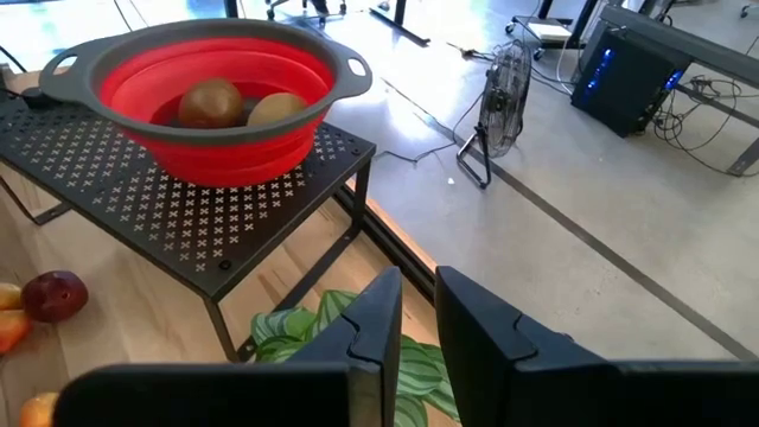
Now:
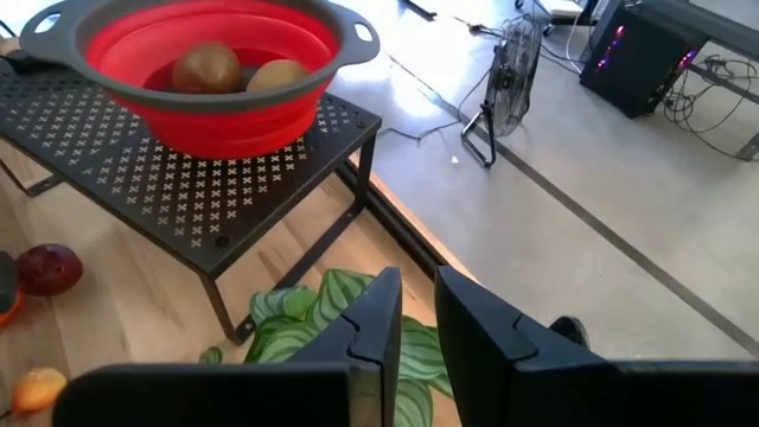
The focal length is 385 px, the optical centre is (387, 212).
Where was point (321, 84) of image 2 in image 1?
[318, 116]
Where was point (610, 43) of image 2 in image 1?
[598, 65]
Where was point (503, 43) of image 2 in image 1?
[495, 67]
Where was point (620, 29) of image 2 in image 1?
[608, 52]
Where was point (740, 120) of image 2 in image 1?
[729, 137]
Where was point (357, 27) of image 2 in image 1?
[351, 63]
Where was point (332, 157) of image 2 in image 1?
[329, 183]
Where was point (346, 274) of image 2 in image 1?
[344, 295]
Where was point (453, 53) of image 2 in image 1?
[446, 77]
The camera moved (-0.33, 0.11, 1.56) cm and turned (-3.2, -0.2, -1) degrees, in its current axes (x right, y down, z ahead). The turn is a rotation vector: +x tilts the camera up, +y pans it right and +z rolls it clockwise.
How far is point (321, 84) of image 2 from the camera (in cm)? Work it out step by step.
In image 1: (318, 116)
Lens distortion: small
With the camera's turn undone = (318, 116) rotated by (3.2, 0.2, 1) degrees = (320, 92)
Parallax in y = 92 - 84 = 8 px, too small to triangulate
Depth by eye ≈ 27.2 cm
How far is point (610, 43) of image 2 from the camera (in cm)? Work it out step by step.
In image 1: (598, 65)
Lens distortion: small
With the camera's turn undone = (598, 65) rotated by (3.2, 0.2, 1) degrees = (607, 43)
Parallax in x = 607 - 610 = -3 px, too small to triangulate
Depth by eye ≈ 237.8 cm
